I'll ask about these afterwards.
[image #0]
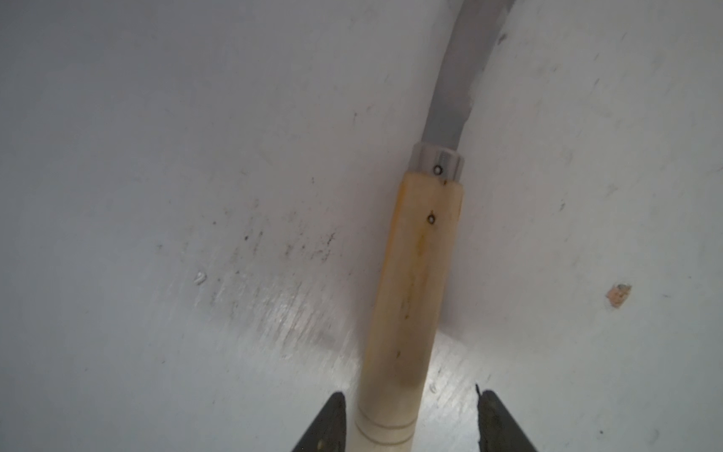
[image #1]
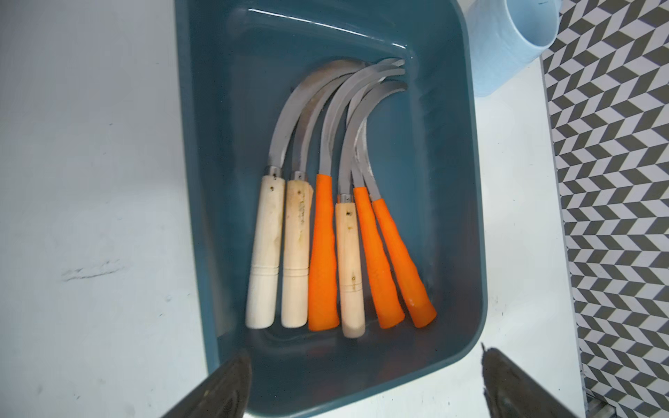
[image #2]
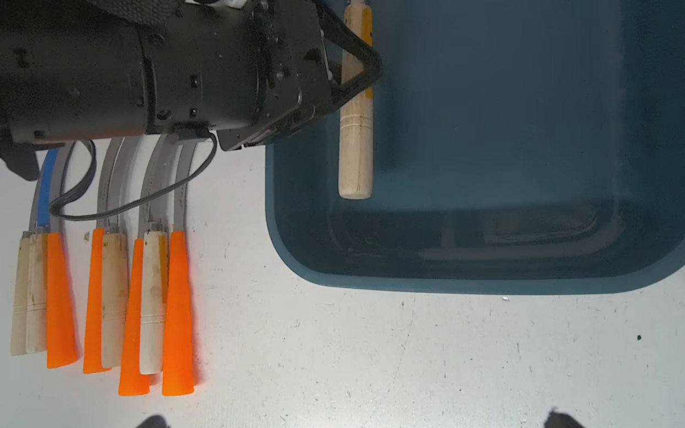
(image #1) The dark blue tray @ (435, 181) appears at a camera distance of 0.28 meters.
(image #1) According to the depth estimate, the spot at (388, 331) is 0.25 meters from the camera.
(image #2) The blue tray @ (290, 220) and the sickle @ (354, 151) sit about 0.07 meters from each other.
